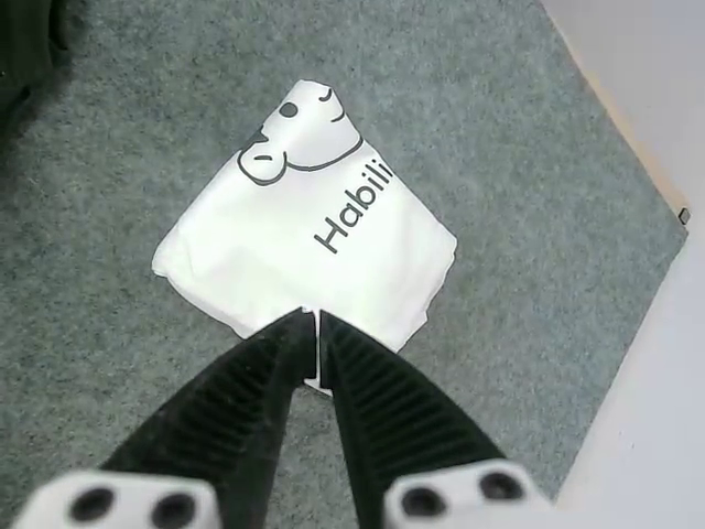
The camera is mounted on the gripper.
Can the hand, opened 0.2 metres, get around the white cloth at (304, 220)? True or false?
true
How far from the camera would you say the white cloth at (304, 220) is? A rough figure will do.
Around 30 centimetres.
